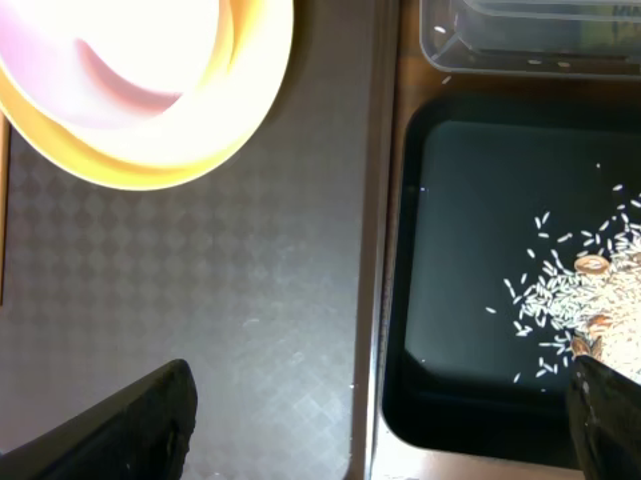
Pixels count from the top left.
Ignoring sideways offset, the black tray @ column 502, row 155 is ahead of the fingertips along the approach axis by 0.169 meters.
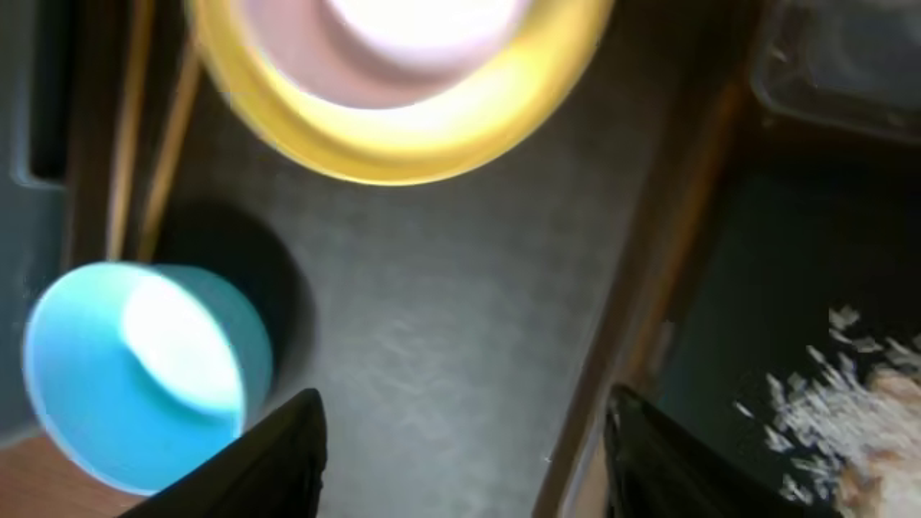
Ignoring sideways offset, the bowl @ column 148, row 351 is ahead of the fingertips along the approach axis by 0.151 meters.
